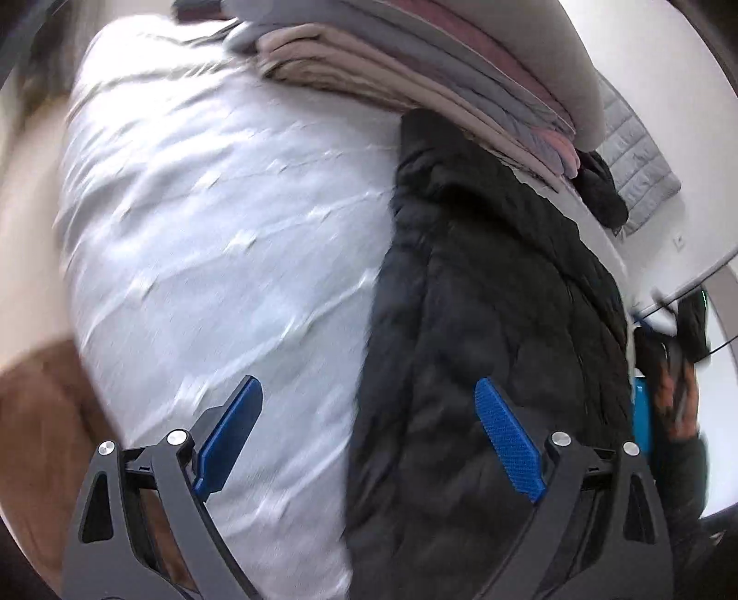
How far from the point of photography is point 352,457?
5.74 inches

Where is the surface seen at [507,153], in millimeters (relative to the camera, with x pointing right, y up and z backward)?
(332, 343, -547)

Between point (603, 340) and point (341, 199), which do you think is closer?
point (341, 199)

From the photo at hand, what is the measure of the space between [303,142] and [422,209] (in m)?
0.150

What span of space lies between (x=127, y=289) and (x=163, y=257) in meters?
0.032

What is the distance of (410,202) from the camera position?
25.2 cm

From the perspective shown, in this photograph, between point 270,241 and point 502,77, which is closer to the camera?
point 270,241

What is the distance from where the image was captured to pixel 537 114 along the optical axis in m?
0.490

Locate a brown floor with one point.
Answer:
(41, 415)

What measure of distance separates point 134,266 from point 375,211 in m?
0.208

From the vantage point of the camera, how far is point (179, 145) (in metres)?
0.191

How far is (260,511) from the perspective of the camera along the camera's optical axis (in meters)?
0.111

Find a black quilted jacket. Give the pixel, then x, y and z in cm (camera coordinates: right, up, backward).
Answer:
[485,323], at (9.4, -1.8, -21.3)

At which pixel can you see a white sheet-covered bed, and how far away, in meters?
(207,230), 0.170 meters

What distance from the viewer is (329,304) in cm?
19.1

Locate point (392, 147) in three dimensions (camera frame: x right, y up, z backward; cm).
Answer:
(3.6, 20.6, -34.5)

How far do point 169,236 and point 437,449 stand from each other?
0.725 ft

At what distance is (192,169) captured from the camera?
186 mm

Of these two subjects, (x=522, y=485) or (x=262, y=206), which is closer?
(x=522, y=485)

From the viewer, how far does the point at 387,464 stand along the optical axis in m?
0.144
